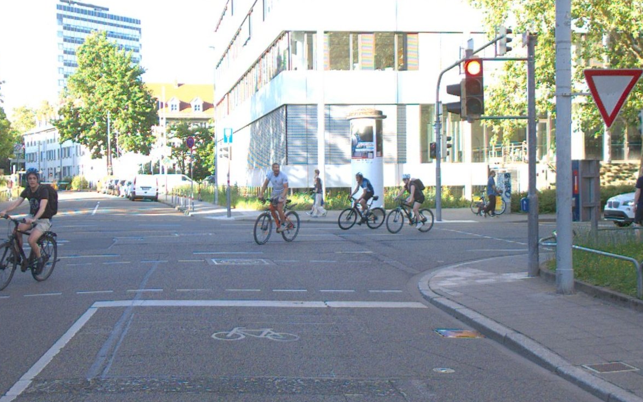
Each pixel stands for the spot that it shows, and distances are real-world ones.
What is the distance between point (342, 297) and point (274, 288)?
116 cm

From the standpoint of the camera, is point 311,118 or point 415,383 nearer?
point 415,383

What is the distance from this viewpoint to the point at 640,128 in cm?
1956

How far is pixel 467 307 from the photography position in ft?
35.8

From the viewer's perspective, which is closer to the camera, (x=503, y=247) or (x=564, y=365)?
(x=564, y=365)

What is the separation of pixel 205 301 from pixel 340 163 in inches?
1432

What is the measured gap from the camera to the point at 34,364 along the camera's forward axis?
7567 mm

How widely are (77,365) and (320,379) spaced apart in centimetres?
207

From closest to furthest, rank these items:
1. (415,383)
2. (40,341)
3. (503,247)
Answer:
(415,383) < (40,341) < (503,247)

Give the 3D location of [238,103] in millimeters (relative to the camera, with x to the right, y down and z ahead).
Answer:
(-6788, -7530, 71446)

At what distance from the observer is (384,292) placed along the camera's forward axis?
41.3 ft

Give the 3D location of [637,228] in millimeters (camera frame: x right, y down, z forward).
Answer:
(5663, 458, 16256)

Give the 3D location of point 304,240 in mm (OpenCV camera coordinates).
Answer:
(-431, 936, 21986)

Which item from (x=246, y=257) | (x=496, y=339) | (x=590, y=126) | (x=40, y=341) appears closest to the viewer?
(x=40, y=341)

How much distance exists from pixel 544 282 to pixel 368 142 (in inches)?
947

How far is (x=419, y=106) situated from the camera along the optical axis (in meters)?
48.4

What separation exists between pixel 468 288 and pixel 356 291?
1590 mm

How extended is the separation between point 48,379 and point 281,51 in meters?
43.5

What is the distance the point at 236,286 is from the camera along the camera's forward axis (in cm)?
1295

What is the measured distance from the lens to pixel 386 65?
52631 millimetres

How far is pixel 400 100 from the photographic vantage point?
48.1 m

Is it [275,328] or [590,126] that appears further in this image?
[590,126]

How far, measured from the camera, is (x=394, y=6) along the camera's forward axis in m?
48.0
